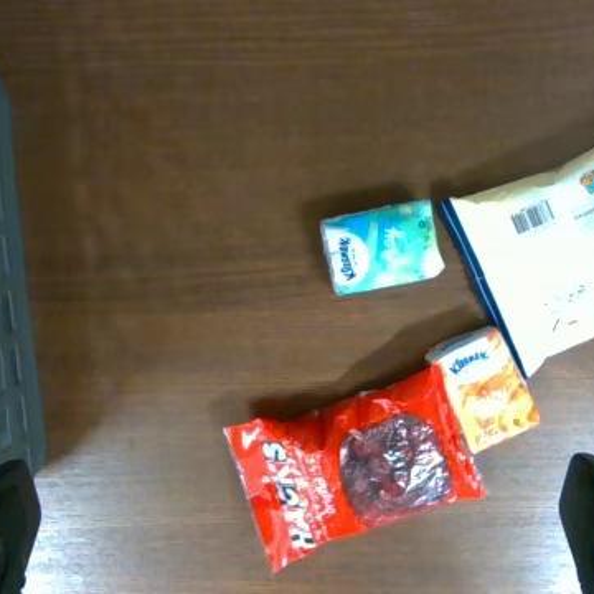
**If the teal packet seen at 380,241 were shoved sideways into the small barcode seen at 535,215, which side of the teal packet seen at 380,241 would take the hit, right or left, as the camera sees it?**
Right.

**Of the teal packet seen at 380,241 and the orange packet seen at 494,406, how many sit further right in the photo than the orange packet seen at 494,406: none or one?**
None.

**If you crop this photo from the bottom edge upward, is the teal packet seen at 380,241 the last of the two to be cut away, compared with the orange packet seen at 494,406?**
Yes.

